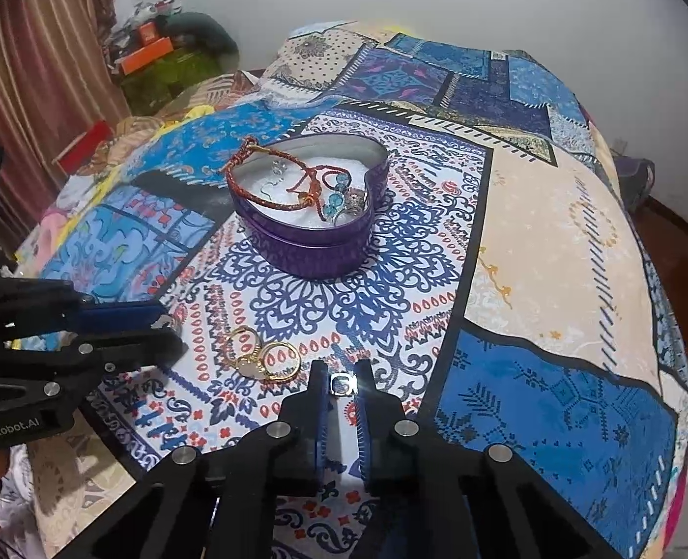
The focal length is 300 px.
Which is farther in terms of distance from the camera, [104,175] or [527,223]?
[104,175]

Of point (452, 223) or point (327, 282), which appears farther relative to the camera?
point (452, 223)

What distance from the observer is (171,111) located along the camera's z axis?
91.8 cm

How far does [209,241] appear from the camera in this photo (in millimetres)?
196

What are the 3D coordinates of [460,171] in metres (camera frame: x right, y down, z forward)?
(0.093, -0.087, 0.220)

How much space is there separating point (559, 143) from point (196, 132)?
56.3 centimetres

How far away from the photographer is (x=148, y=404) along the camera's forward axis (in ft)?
0.37

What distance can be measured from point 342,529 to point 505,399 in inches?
3.24

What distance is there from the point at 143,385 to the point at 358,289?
12.0 centimetres

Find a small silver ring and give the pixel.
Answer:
(343,385)

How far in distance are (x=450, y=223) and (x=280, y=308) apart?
0.385 ft

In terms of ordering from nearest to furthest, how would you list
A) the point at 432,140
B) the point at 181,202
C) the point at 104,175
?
the point at 181,202 → the point at 432,140 → the point at 104,175

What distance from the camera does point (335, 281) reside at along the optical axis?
156mm

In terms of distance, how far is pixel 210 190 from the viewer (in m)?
0.22

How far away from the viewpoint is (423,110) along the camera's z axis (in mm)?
285

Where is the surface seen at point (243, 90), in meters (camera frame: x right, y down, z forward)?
(-0.340, -0.662, 0.866)

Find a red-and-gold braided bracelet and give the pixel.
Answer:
(245, 187)

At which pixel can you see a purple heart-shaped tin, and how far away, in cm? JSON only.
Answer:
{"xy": [315, 245], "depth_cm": 14.1}

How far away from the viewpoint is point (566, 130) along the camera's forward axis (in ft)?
1.33

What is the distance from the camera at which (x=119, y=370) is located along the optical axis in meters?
0.10
